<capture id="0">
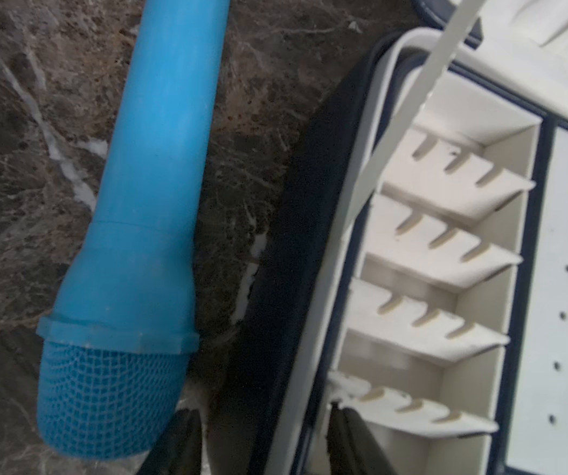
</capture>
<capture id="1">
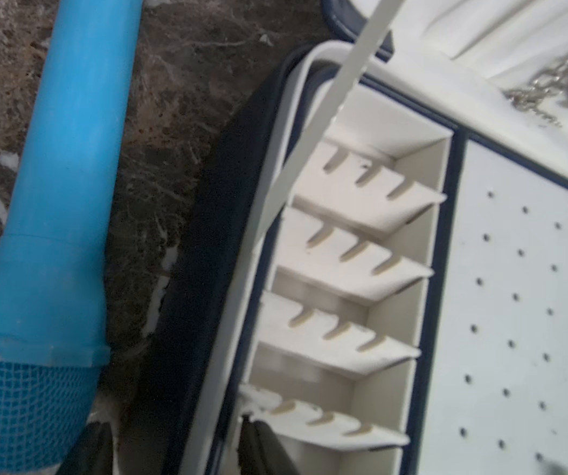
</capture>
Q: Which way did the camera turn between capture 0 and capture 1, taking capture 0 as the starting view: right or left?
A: right
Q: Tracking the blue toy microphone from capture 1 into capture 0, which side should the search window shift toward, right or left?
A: right
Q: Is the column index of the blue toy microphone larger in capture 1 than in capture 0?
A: no
